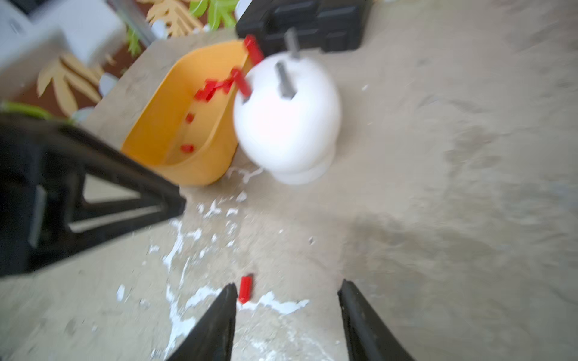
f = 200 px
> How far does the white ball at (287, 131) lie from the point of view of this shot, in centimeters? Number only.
17.7
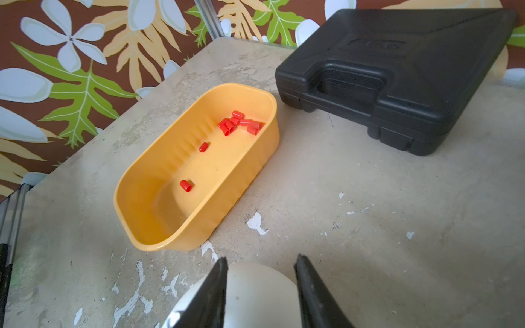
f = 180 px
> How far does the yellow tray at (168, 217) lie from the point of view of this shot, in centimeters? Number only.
28.6
